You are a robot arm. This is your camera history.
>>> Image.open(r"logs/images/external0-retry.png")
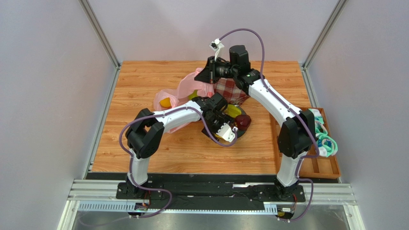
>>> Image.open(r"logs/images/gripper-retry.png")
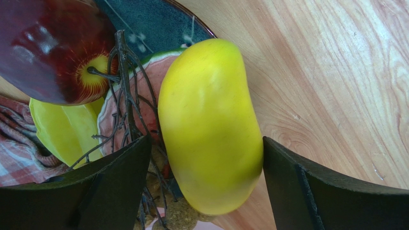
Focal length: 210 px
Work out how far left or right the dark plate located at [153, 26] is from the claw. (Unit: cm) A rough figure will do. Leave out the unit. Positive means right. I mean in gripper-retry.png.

-4

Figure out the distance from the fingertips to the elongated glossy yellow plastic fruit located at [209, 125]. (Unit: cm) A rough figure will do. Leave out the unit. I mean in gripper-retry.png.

4

